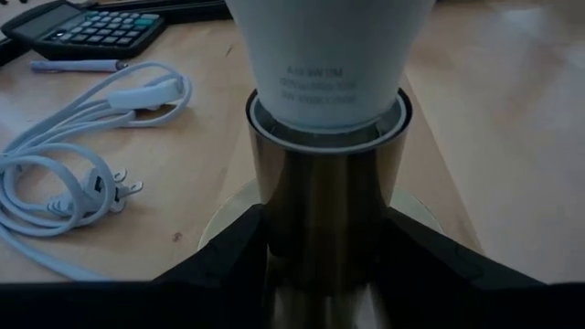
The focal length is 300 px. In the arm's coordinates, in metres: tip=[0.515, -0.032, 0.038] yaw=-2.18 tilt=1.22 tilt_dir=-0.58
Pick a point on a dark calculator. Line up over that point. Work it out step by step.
Dark calculator: at (87, 27)
Going straight down, the gripper lands at: (323, 264)
Error right in the picture: about -0.256 m
Error up in the picture: about 0.297 m
Picture right, in the arm's axes = (cos(yaw), sin(yaw)) = (cos(-2.18), sin(-2.18)) = (-0.572, -0.820)
Picture up, in the arm's axes = (-sin(yaw), cos(yaw)) = (0.820, -0.572)
Move = error right * picture right + error up * picture up = -0.256 * (-0.572, -0.820) + 0.297 * (0.820, -0.572) = (0.390, 0.040) m
Goal = tip + move = (0.515, -0.032) + (0.390, 0.040) = (0.905, 0.008) m
Length of the move = sqrt(0.390^2 + 0.040^2) = 0.392 m
Lined up before the move (within 0.02 m)? 0.392 >= 0.02, so no
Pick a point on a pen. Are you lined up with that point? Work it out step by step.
Pen: at (78, 66)
Going straight down, the gripper lands at: (323, 264)
Error right in the picture: about -0.242 m
Error up in the picture: about 0.232 m
Picture right, in the arm's axes = (cos(yaw), sin(yaw)) = (cos(-2.18), sin(-2.18)) = (-0.572, -0.820)
Picture up, in the arm's axes = (-sin(yaw), cos(yaw)) = (0.820, -0.572)
Move = error right * picture right + error up * picture up = -0.242 * (-0.572, -0.820) + 0.232 * (0.820, -0.572) = (0.329, 0.066) m
Goal = tip + move = (0.515, -0.032) + (0.329, 0.066) = (0.844, 0.034) m
Length of the move = sqrt(0.329^2 + 0.066^2) = 0.336 m
Lined up (within 0.02 m)? 0.336 >= 0.02, so no
